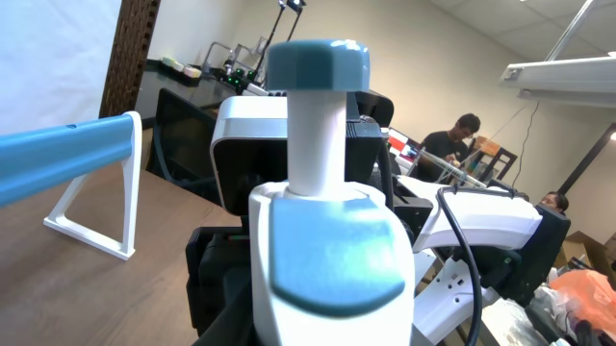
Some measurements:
Question: Estimate depth: the surface at (104, 69).
A) 132.7 cm B) 86.6 cm
Answer: B

Question: Can you tell how far the surface at (361, 79) is from the camera?
A) 17.6 cm B) 4.5 cm C) 7.1 cm D) 11.2 cm
Answer: C

Question: What is the distance between the surface at (432, 111) and the surface at (104, 69), measured point to point?
A) 299.0 cm B) 430.3 cm
Answer: B

Question: how far away is the surface at (514, 166) from the camera in this shot
A) 237.0 cm B) 449.3 cm C) 65.9 cm D) 125.0 cm
Answer: B

Question: closer to camera: the surface at (60, 194) or the surface at (432, 111)?
A) the surface at (60, 194) B) the surface at (432, 111)
Answer: A

Question: I want to know how far the surface at (504, 105) is from the camera.
A) 261.8 cm B) 431.9 cm C) 712.3 cm
Answer: B

Question: does the surface at (415, 202) exceed 23 cm in distance from the camera
A) No B) Yes
Answer: B

Question: How far is it from the surface at (415, 202) over to the surface at (514, 166)?
A) 307.1 cm B) 515.1 cm
Answer: B

